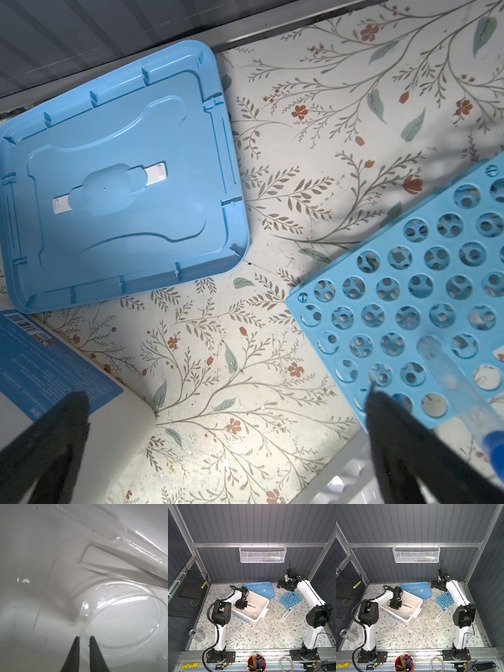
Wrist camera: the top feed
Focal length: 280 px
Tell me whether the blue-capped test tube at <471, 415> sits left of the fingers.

Nope

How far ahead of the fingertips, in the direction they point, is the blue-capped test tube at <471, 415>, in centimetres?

Around 2.4 cm forward.

